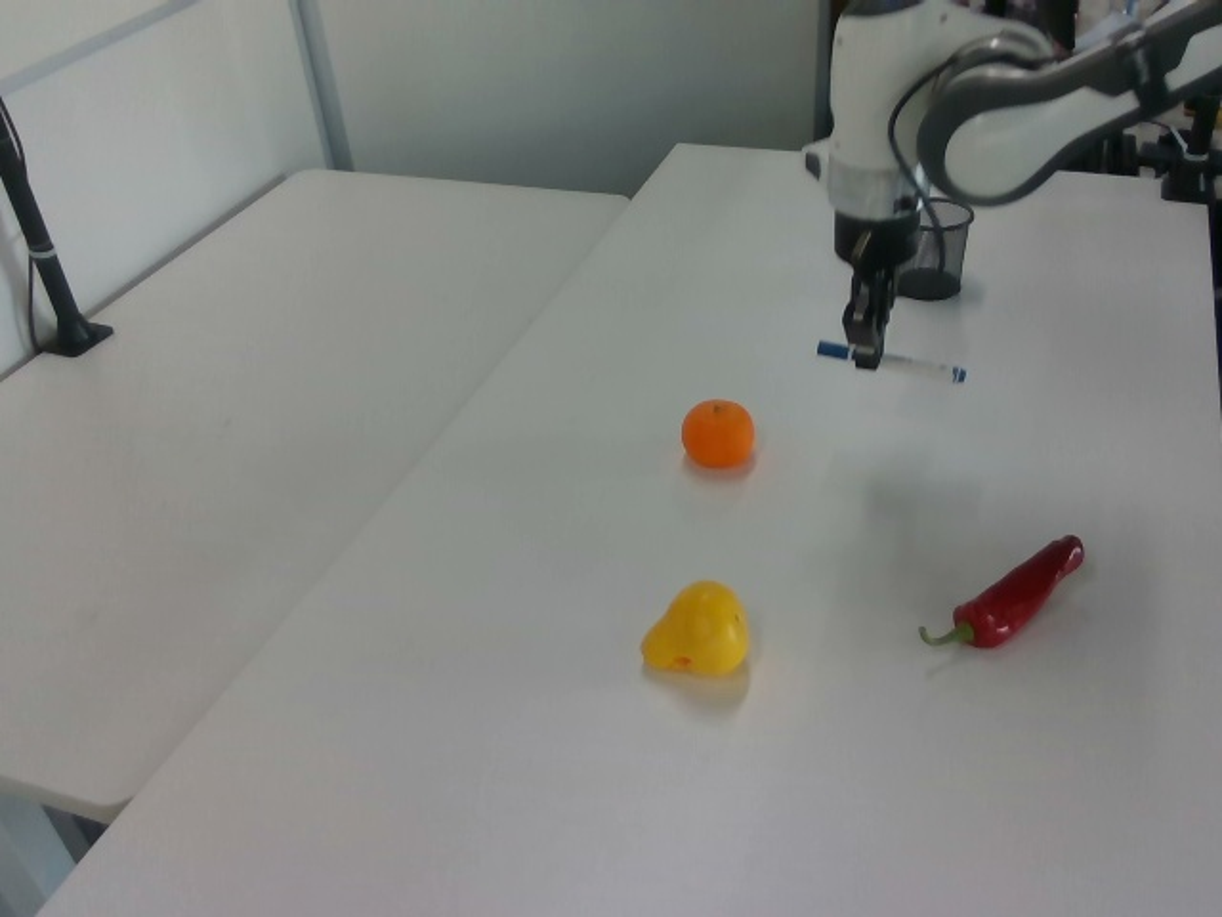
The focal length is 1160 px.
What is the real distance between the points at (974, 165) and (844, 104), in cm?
14.3
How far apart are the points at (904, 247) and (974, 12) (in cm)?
20.1
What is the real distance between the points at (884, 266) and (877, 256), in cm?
1.3
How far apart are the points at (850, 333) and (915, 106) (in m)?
0.22
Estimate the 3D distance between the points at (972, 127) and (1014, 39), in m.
0.11
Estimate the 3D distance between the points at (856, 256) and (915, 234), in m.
0.06
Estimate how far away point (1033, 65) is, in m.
0.86
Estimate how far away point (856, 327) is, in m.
1.05
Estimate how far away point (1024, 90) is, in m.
0.82
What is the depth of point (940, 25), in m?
0.90
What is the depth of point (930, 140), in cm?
86.3
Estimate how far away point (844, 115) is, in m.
0.95
